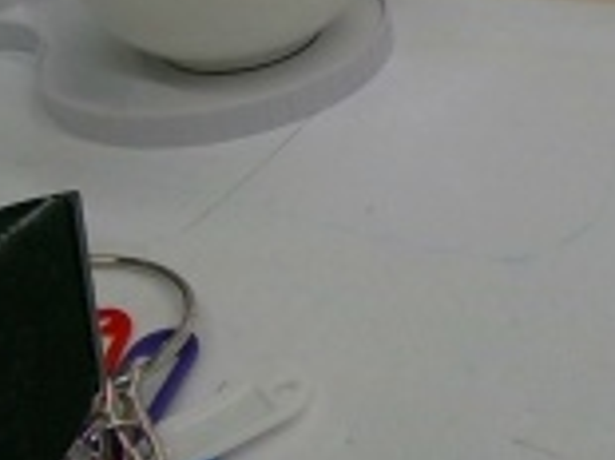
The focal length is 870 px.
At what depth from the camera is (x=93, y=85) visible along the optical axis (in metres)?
0.388

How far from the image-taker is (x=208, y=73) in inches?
14.93

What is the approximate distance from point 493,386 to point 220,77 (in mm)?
200

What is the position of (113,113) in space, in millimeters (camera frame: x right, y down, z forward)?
(-79, -49, 367)

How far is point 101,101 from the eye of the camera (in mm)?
376

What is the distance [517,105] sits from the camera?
34.5cm

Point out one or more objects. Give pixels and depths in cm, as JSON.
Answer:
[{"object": "key tags", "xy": [136, 430], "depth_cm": 22.6}]

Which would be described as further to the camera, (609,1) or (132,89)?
(609,1)

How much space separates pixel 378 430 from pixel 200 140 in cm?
17.0

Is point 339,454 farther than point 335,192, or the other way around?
point 335,192

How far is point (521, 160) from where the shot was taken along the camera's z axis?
314 millimetres

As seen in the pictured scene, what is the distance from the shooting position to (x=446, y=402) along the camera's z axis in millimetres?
231

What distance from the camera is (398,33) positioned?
0.416 m

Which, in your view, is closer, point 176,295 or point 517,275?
point 517,275

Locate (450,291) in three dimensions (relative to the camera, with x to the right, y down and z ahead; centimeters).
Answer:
(4.4, 1.9, 26.5)

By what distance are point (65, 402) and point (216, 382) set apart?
6.66 inches

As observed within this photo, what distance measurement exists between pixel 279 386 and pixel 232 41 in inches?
6.37

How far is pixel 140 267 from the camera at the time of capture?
299mm
